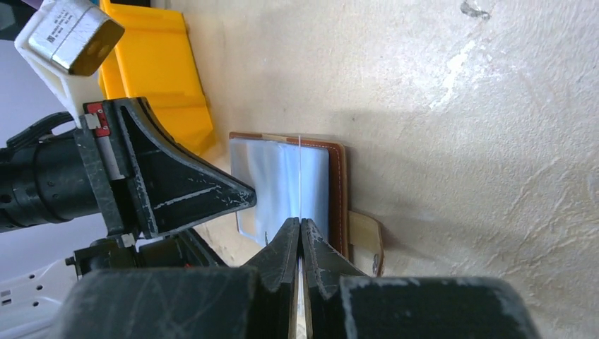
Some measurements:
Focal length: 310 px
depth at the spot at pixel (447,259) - 14.5 cm.
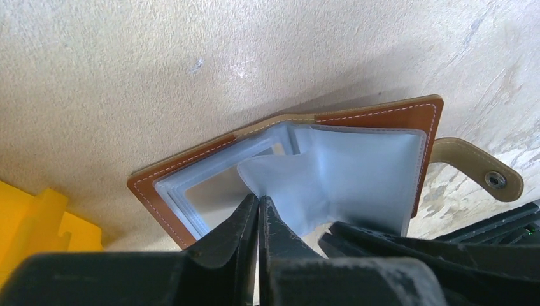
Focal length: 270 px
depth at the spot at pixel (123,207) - 14.4 cm.
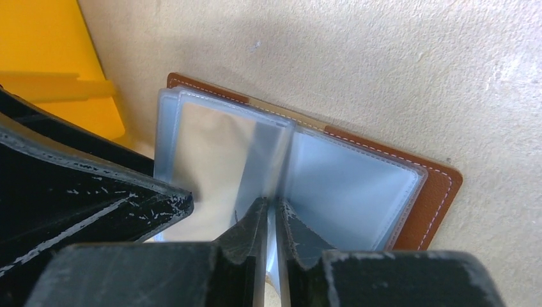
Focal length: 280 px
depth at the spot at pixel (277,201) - 13.6 cm.
